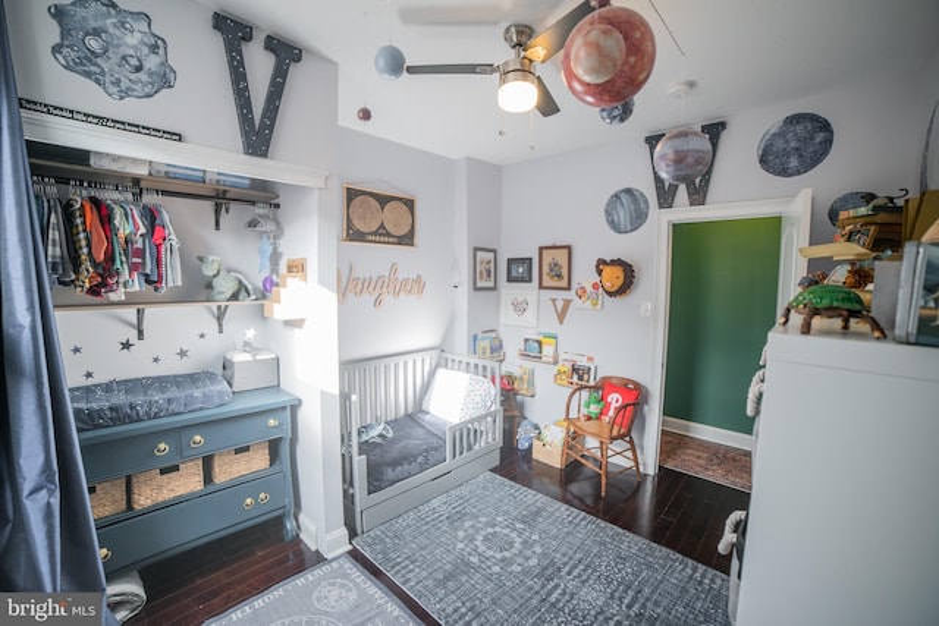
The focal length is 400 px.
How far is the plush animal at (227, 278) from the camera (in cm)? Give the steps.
Edge pixels: (197, 257), (260, 297)
Actual size ≈ 40.7 cm
Size in the image = √((260 - 197)² + (297 - 257)²) = 75 px
Depth = focal length · actual size / size in the image = 400 · 40.7 / 75 = 217.1 cm
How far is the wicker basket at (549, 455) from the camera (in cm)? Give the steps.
Edge pixels: (531, 450), (572, 460)
Actual size ≈ 34.2 cm
Size in the image = √((572 - 531)² + (460 - 450)²) = 42 px
Depth = focal length · actual size / size in the image = 400 · 34.2 / 42 = 325.7 cm
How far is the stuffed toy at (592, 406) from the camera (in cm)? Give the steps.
Edge pixels: (593, 390), (593, 418)
Actual size ≈ 22.1 cm
Size in the image = 418 - 390 = 28 px
Depth = focal length · actual size / size in the image = 400 · 22.1 / 28 = 315.7 cm
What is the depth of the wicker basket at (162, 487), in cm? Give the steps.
Edge pixels: (129, 494), (203, 474)
Actual size ≈ 36.0 cm
Size in the image = √((203 - 129)² + (494 - 474)²) = 77 px
Depth = focal length · actual size / size in the image = 400 · 36.0 / 77 = 187.0 cm
